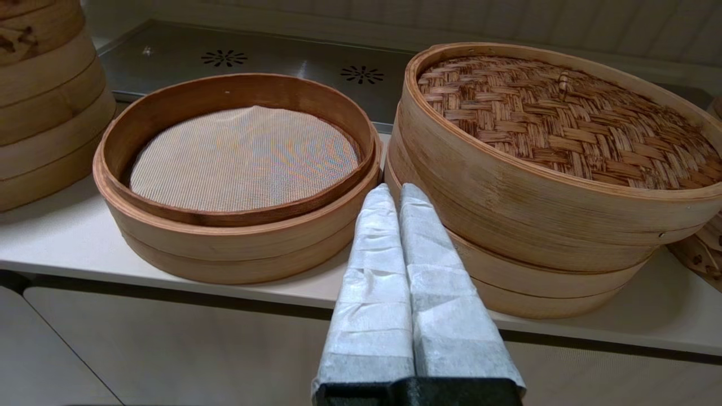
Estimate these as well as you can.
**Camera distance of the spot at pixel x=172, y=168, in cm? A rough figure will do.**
39cm.

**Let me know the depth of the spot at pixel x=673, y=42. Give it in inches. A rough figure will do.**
33in.

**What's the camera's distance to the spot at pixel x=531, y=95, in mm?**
367mm.

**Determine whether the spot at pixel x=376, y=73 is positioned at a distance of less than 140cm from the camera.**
Yes.

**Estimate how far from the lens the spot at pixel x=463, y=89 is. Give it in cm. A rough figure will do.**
36cm.

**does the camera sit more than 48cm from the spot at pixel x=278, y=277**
No.

